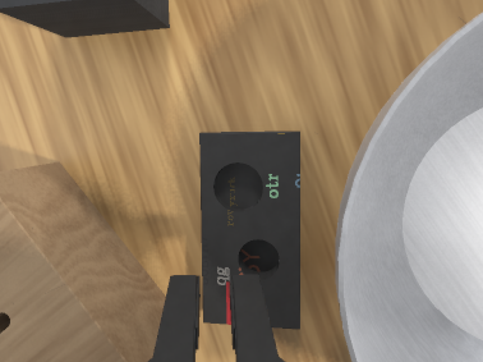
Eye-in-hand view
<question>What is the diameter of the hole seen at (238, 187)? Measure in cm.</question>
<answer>2.0 cm.</answer>
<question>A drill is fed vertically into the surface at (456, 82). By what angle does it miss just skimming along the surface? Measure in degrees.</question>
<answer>41 deg.</answer>
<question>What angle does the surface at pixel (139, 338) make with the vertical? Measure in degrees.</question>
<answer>0 deg.</answer>
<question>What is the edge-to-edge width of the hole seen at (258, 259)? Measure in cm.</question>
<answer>1.7 cm.</answer>
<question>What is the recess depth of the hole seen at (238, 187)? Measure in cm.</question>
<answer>0.6 cm.</answer>
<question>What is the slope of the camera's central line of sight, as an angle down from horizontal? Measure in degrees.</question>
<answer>80 deg.</answer>
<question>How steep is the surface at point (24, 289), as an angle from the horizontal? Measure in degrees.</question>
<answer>0 deg.</answer>
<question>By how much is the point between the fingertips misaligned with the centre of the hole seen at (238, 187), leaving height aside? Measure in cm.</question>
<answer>3.0 cm.</answer>
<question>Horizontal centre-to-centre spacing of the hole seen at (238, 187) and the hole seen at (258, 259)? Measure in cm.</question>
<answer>3.1 cm.</answer>
